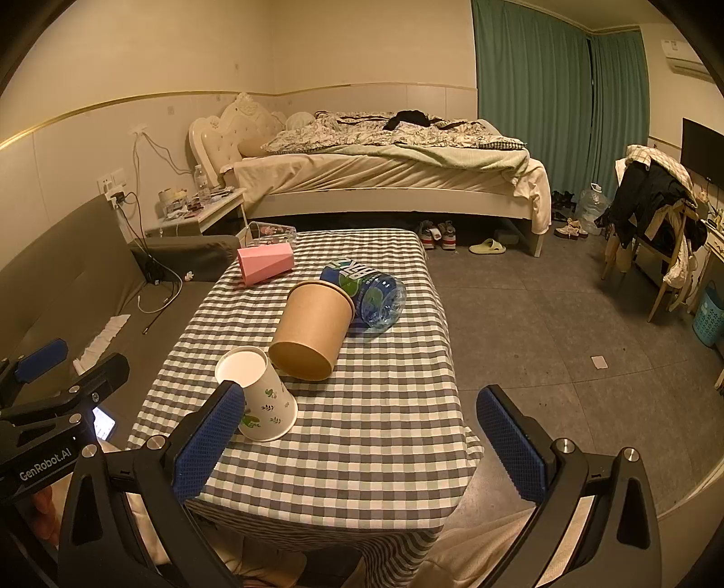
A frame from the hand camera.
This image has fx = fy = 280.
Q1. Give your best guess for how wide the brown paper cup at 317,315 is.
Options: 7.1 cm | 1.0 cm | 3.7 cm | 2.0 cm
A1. 7.1 cm

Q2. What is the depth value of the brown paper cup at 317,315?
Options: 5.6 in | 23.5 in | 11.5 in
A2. 11.5 in

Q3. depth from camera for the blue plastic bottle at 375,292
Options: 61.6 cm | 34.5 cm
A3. 34.5 cm

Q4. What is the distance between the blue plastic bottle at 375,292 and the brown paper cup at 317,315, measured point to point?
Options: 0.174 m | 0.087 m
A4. 0.087 m

